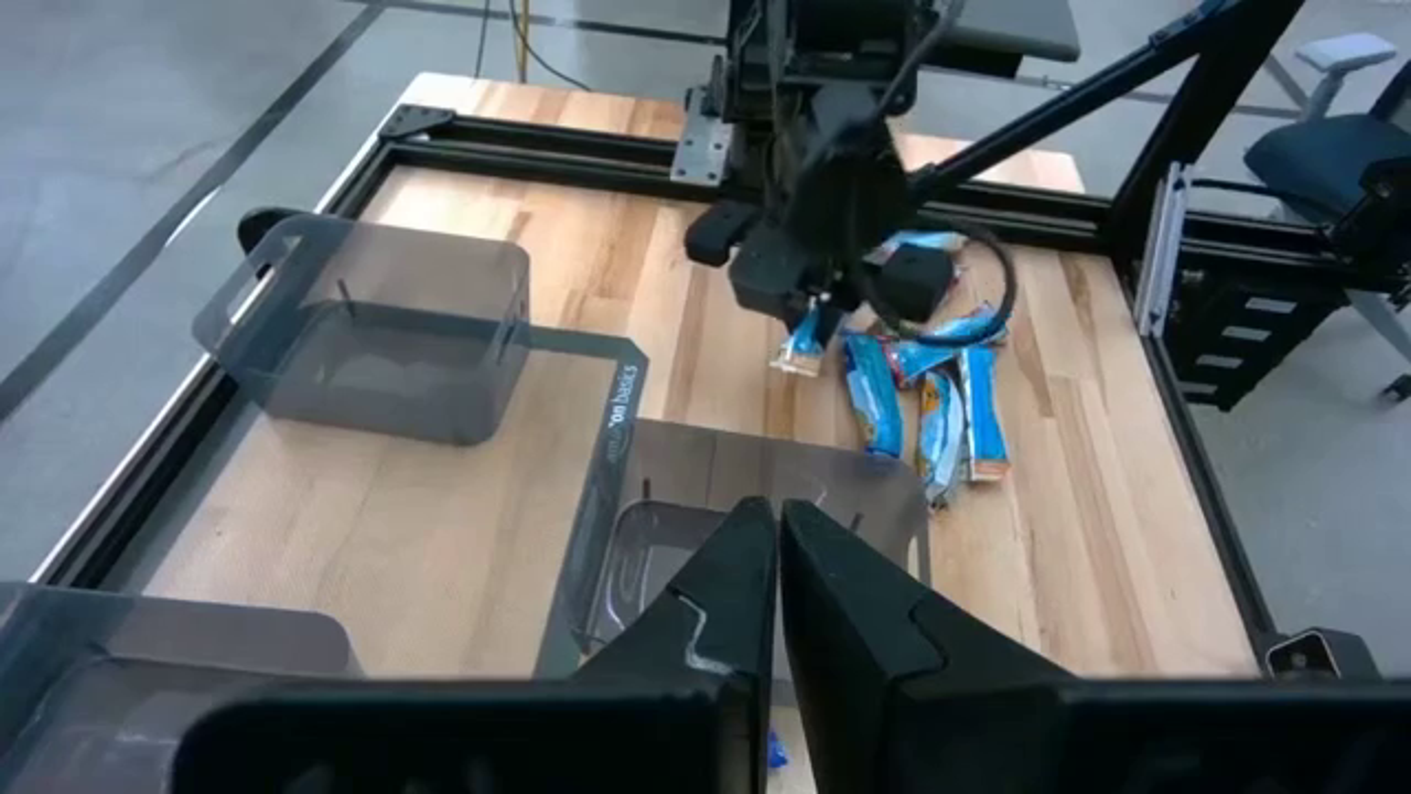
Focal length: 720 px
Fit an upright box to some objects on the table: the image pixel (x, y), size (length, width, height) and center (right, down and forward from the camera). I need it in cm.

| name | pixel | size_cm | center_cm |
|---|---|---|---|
| clear plastic bin | [329, 320] | [22.1, 14.8, 6.3] | [-24.1, -4.9, 53.1] |

